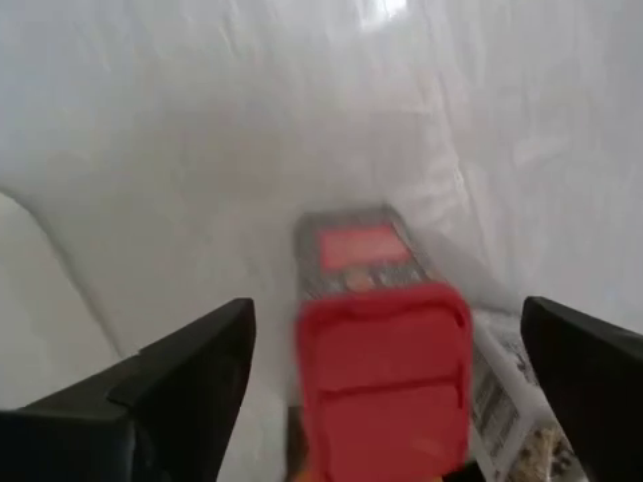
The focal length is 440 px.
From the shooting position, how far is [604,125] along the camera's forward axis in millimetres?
175

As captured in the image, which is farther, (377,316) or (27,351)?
(27,351)

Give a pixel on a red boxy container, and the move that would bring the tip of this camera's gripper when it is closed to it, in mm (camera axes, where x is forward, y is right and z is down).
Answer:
(379,368), offset (-5, -4, 11)

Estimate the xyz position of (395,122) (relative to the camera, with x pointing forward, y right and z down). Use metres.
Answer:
(0.170, 0.029, -0.046)

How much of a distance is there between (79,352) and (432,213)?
0.169 meters

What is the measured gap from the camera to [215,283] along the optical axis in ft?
0.626

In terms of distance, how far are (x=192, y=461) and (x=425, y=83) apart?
146 mm

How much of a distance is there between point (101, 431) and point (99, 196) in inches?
5.54

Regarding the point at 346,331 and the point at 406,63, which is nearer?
the point at 346,331

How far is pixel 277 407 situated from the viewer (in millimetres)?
219

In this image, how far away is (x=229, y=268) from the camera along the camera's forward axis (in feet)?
0.620

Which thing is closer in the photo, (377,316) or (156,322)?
(377,316)

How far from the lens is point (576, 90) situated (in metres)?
0.169

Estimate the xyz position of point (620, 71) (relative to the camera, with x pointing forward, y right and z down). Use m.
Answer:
(0.167, 0.121, -0.068)

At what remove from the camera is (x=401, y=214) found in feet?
0.605

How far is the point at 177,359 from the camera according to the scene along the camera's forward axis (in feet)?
0.240

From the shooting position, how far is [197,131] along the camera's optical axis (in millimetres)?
167

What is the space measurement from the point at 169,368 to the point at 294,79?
0.402 feet
